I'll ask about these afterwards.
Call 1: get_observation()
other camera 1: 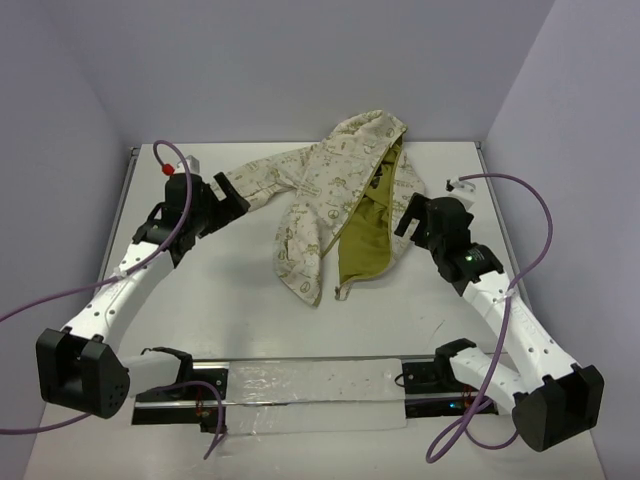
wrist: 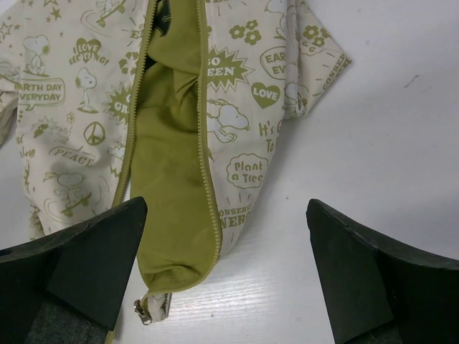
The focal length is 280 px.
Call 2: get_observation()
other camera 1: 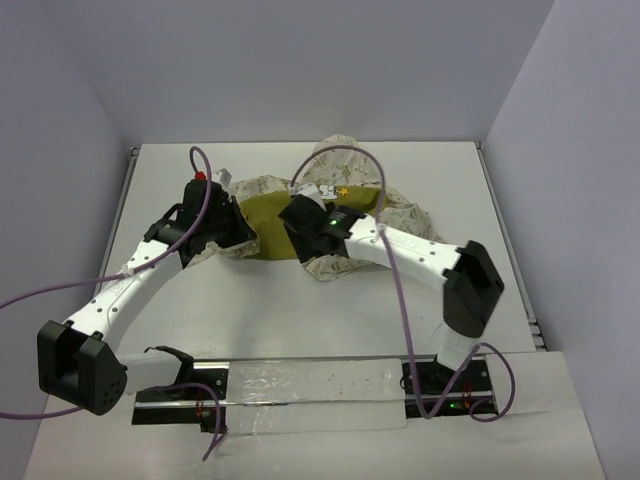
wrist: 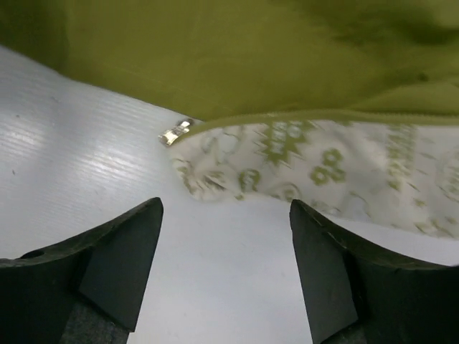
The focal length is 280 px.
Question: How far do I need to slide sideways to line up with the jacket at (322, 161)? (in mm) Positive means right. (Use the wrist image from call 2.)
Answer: 81

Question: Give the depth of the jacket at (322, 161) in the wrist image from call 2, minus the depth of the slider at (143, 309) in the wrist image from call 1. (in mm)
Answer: -81

